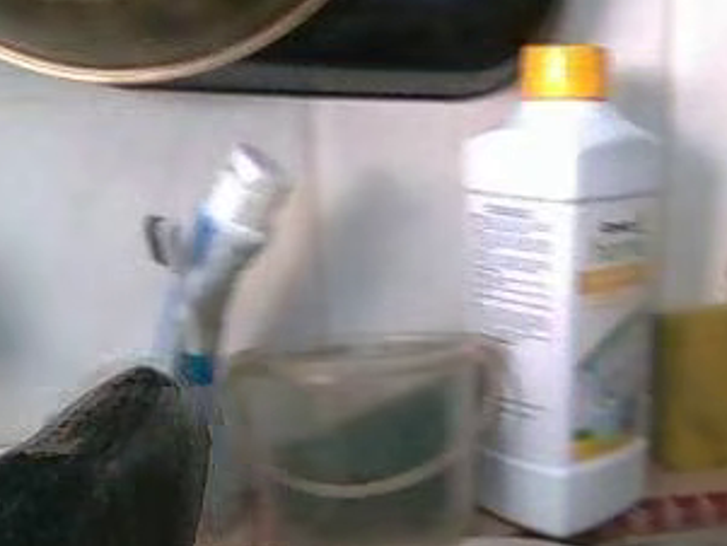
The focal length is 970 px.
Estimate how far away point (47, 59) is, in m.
0.42
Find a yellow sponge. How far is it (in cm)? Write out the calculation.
Location: (716, 351)
Edge pixels: (716, 308), (716, 465)
Apparent size = 465 − 308 = 157 px
Physical size ≈ 8.9 cm
Depth = focal length × physical size / apparent size = 970 × 8.9 / 157 = 55.0 cm
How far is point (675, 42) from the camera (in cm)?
52.0
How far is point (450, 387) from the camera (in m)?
0.43
